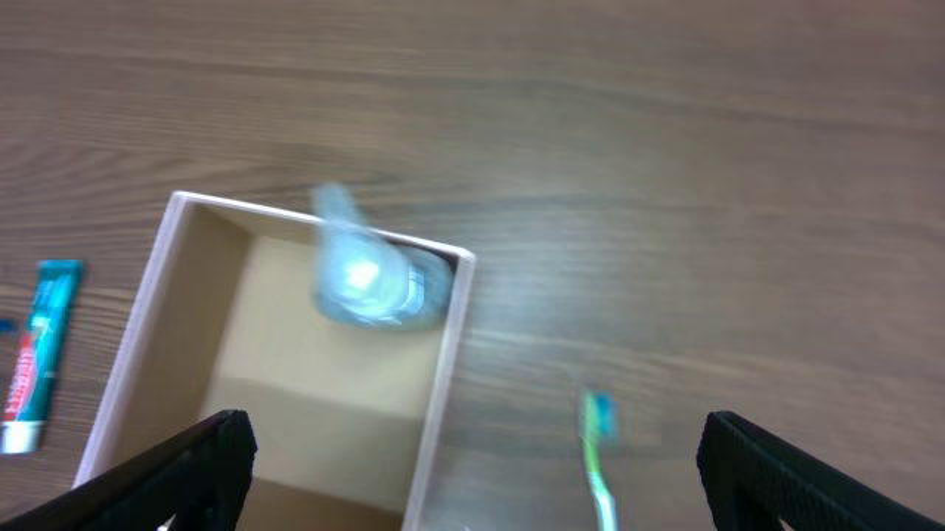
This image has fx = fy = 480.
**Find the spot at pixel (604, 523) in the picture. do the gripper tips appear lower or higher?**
In the picture, the gripper tips appear higher than the spot at pixel (604, 523).

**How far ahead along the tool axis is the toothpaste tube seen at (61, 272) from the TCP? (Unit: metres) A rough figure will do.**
Still 0.27 m.

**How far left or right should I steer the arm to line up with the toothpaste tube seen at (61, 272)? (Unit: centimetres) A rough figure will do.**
It comes to 33 cm left.

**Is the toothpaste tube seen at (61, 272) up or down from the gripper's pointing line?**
Go down.

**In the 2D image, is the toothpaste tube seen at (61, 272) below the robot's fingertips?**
No.

